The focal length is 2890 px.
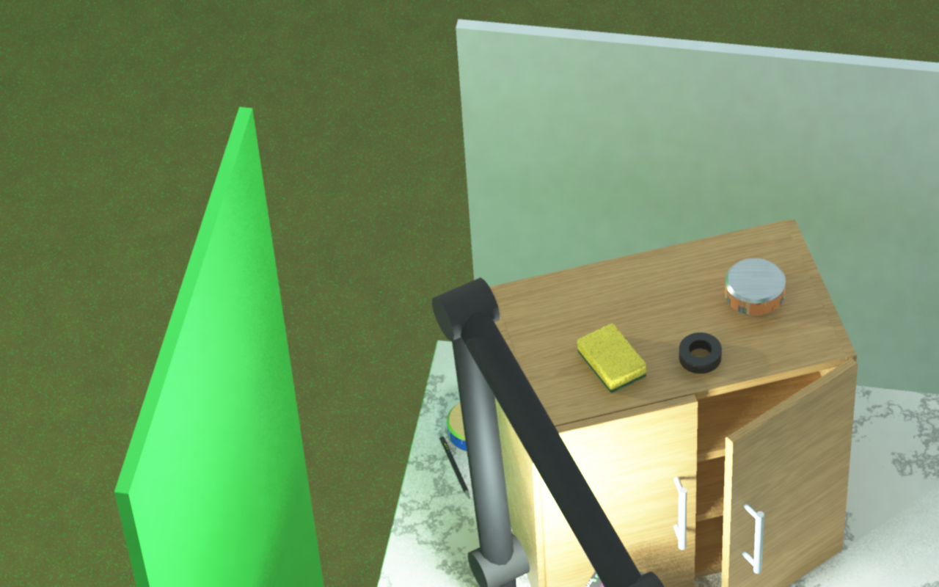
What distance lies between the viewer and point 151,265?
593.6 centimetres

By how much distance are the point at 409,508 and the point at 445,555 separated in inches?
4.14

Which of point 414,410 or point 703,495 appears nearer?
point 703,495

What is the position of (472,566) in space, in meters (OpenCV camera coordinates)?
(0.004, 0.395, 4.179)

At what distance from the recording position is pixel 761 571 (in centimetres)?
422.6

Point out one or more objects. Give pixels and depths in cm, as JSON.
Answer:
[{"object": "pen", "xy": [455, 467], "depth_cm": 448.0}, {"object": "sponge", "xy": [612, 357], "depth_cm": 400.9}]

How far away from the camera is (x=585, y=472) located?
4041mm

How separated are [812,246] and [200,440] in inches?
45.90

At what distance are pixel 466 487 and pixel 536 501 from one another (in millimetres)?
380

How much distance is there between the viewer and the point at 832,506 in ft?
13.909

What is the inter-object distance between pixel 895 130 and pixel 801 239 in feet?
1.606

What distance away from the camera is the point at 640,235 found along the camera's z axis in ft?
16.000

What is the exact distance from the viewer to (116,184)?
6.092 m

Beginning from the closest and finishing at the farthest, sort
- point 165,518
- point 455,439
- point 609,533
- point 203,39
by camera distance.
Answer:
point 609,533, point 165,518, point 455,439, point 203,39

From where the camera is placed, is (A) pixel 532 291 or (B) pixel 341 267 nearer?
(A) pixel 532 291

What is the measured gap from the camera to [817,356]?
4027 mm

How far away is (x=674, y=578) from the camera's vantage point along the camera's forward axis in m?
4.290

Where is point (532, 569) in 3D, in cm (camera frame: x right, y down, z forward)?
(9.3, 40.9, 427.5)
